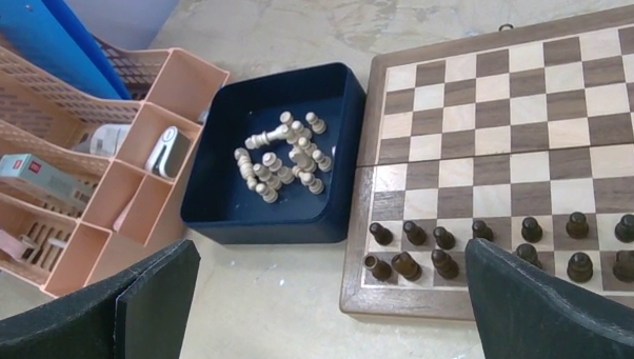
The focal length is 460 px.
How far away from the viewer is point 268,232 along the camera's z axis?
1.507 ft

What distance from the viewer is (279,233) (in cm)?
45.8

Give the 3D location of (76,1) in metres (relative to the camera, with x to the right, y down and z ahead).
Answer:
(-0.373, -0.276, 0.734)

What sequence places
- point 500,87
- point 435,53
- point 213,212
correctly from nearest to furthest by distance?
1. point 500,87
2. point 435,53
3. point 213,212

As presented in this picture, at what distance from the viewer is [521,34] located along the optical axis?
0.44 m

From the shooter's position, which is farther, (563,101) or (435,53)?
(435,53)

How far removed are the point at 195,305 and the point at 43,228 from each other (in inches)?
13.30

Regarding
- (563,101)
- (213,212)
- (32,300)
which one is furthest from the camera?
(32,300)

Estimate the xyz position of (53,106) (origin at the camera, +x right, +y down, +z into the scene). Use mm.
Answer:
(-391, -107, 697)

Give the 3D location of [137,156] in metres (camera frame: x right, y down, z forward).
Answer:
(-0.219, -0.028, 0.571)

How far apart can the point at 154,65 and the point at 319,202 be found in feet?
1.08

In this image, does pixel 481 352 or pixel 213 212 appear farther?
pixel 213 212

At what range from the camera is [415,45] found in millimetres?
532

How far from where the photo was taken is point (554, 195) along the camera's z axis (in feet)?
1.17

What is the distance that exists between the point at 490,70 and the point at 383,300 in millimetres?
243

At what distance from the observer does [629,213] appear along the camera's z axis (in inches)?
12.85

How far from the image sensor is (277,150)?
0.55m

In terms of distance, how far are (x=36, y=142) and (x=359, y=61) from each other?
0.42m

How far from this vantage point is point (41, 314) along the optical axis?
0.09 metres

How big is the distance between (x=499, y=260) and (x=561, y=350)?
0.119ft

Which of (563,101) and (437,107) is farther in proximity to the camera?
(437,107)

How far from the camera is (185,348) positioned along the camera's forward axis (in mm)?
486
